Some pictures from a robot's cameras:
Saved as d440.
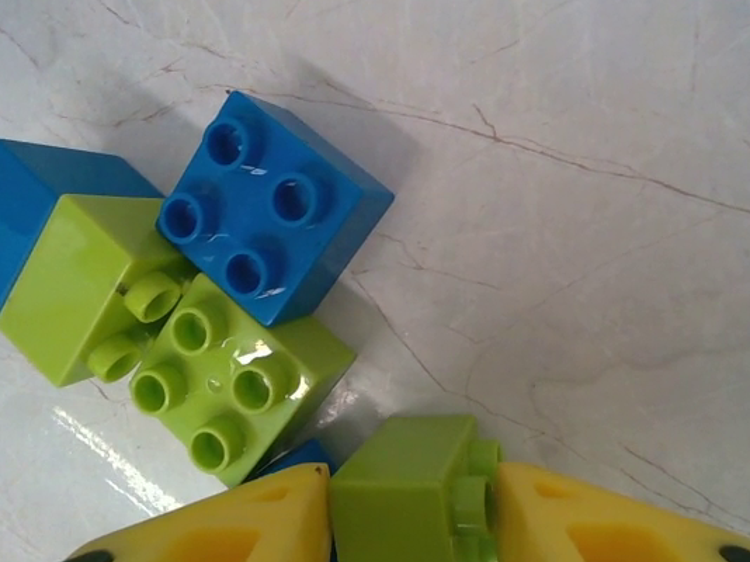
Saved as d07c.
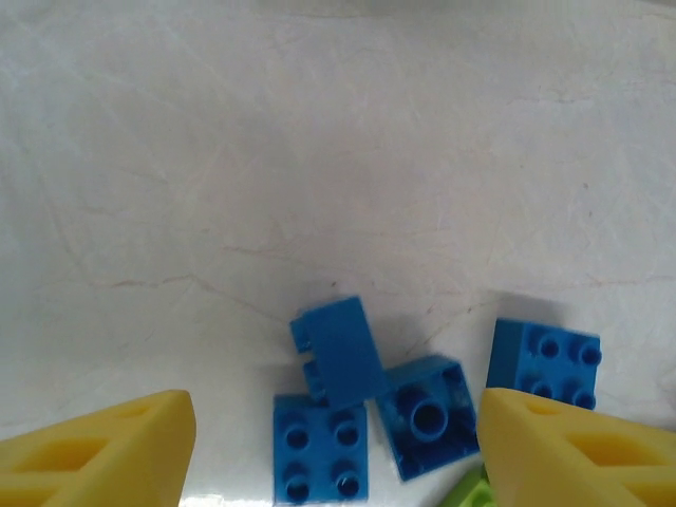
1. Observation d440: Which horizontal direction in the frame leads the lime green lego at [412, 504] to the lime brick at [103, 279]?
left
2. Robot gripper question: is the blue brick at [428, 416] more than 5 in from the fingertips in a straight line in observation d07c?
no
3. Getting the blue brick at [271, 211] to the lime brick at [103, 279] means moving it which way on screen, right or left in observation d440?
left
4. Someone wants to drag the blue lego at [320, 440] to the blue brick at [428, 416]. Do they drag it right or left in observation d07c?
right
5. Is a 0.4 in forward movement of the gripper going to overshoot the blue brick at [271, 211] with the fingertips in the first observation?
no
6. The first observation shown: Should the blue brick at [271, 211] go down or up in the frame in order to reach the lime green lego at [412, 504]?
down
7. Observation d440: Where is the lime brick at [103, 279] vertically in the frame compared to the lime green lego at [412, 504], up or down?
up
